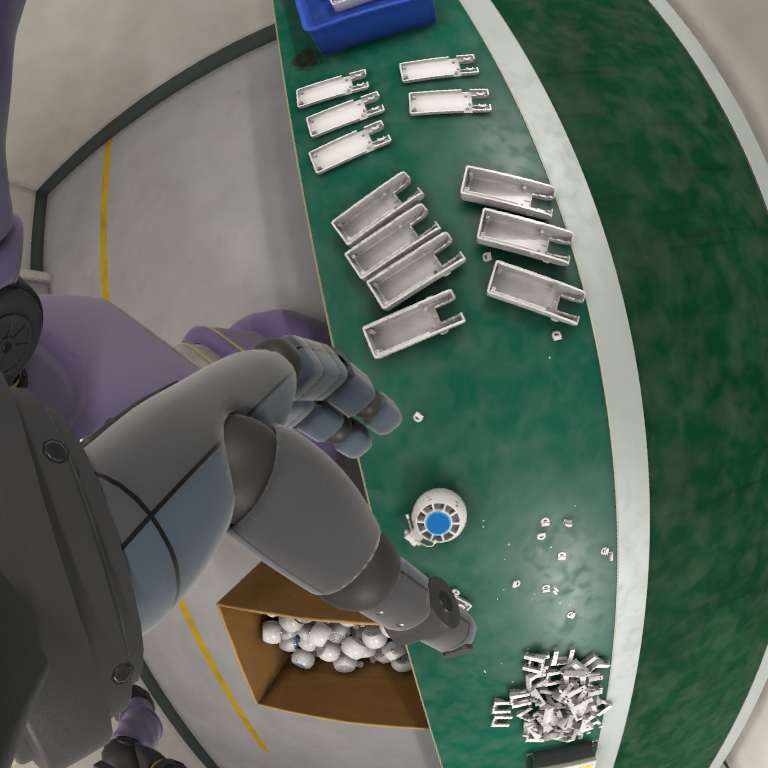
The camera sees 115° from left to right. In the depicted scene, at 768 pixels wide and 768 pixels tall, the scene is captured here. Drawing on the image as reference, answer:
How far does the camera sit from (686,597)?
0.422 meters

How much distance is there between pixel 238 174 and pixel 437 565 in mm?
1547

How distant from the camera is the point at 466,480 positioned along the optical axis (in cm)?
48.6

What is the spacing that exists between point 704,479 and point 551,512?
9.97 inches

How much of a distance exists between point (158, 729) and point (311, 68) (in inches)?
44.45

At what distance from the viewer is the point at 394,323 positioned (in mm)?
490

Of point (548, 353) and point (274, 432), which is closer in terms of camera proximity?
point (274, 432)

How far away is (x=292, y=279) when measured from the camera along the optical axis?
4.296 feet

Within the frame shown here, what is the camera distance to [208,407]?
6.7cm

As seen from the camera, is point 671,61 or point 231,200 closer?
point 671,61

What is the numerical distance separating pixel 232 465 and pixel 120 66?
2.180m

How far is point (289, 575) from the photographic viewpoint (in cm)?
7.4

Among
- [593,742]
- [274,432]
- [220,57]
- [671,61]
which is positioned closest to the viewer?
[274,432]

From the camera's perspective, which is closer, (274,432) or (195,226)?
(274,432)

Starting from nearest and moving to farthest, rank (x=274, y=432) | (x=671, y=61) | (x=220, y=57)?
(x=274, y=432) < (x=671, y=61) < (x=220, y=57)

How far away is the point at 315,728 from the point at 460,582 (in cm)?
192.7

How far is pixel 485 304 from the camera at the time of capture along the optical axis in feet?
1.532

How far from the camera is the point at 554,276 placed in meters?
0.446

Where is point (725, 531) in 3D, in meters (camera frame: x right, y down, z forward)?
(0.544, 0.235, 0.405)

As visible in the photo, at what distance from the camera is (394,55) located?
1.513ft

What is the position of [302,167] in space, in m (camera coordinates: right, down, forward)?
(-0.122, -0.325, 0.503)

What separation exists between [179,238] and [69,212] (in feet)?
3.601

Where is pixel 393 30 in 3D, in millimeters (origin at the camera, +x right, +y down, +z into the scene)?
(16, -589, 446)
